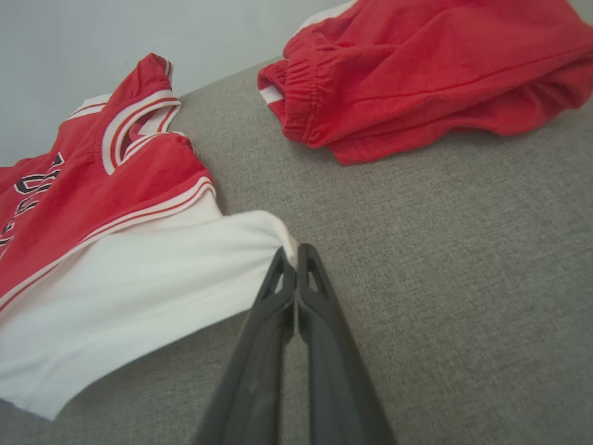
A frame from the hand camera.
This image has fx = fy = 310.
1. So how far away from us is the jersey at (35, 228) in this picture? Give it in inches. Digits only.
8
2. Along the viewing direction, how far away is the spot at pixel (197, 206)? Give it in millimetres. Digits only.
174
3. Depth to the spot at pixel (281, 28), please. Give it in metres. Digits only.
0.47
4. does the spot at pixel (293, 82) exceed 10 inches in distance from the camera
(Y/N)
N
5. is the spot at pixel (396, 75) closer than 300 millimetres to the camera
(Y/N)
Y
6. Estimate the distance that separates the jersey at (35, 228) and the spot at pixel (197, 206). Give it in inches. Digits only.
4
